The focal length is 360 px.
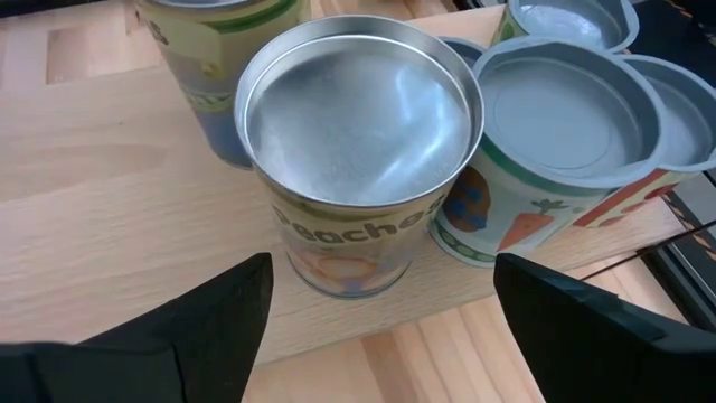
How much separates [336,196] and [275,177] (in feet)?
0.053

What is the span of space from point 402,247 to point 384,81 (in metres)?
0.054

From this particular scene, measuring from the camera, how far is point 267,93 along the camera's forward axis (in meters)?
0.104

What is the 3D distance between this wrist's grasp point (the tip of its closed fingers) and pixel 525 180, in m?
0.049

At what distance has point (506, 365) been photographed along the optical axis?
0.298 meters

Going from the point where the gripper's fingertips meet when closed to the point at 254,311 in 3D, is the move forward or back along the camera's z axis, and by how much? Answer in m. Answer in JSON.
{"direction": "back", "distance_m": 0.019}

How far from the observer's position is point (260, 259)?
100mm

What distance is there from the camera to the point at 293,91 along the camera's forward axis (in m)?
0.105

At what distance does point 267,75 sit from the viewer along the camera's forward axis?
107 mm

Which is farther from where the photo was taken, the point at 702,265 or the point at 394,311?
the point at 702,265

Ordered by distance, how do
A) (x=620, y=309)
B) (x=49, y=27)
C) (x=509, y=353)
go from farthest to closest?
(x=49, y=27) > (x=509, y=353) > (x=620, y=309)

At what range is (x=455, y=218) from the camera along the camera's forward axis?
0.493 feet

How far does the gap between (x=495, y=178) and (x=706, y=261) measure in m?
0.353

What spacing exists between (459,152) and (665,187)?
0.400 ft

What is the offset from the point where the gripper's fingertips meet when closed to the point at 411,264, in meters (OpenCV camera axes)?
(0.017, 0.012, 0.075)

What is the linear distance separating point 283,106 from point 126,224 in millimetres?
138

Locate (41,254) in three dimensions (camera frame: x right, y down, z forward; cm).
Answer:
(-15.7, 2.5, 18.0)

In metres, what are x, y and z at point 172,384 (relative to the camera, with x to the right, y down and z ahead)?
(-0.030, 0.029, 0.059)

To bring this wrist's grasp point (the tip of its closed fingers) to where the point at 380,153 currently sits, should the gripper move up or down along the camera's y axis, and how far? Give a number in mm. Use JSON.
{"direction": "up", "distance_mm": 32}

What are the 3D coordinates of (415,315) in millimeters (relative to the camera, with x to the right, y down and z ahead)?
(29, 53, 173)

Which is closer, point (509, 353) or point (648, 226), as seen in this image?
point (648, 226)

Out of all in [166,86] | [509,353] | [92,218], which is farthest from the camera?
[509,353]

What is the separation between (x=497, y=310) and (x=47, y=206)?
1.075 ft

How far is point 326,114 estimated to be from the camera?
3.99 inches

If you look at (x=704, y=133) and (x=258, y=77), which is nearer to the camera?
(x=258, y=77)

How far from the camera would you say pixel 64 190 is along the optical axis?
0.645ft

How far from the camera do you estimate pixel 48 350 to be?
3.8cm
